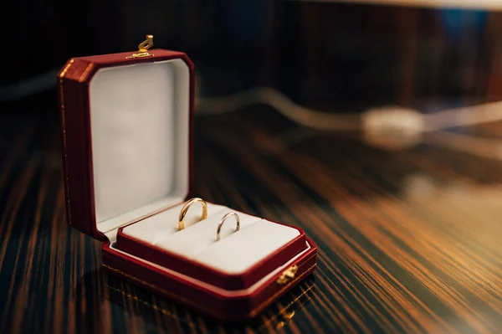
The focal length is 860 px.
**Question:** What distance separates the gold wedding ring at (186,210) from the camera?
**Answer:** 16.1 in

